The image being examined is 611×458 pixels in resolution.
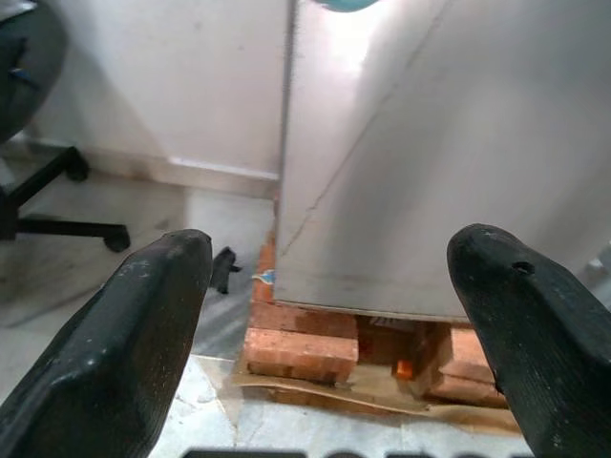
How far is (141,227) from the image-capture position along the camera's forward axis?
973mm

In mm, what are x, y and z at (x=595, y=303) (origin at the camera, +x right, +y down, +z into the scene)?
(48, 13, 65)

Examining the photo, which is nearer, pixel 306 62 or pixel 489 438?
pixel 306 62

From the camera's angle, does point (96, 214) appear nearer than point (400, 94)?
No

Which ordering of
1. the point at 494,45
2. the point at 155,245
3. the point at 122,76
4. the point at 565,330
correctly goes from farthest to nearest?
the point at 122,76, the point at 494,45, the point at 155,245, the point at 565,330

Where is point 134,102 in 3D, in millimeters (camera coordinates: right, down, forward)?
(-448, -327, 999)

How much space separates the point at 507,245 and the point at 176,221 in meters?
0.988

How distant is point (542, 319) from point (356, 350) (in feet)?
2.115

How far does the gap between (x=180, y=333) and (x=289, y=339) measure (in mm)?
623

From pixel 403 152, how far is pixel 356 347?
1.320ft

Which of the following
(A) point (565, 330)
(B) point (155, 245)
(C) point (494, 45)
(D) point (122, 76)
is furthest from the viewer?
(D) point (122, 76)

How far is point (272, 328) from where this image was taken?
68.6cm

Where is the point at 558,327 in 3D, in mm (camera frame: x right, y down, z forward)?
(41, 16, 63)

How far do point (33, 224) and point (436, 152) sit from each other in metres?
0.920

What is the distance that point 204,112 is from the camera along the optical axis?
0.981m

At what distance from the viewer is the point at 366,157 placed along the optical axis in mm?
408

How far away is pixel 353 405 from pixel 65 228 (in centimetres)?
74.8

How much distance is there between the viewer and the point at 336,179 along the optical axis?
1.430 ft

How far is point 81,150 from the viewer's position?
44.19 inches

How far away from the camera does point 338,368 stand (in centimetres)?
69.2

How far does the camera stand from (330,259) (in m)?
0.538

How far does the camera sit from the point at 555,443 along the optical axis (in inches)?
2.63
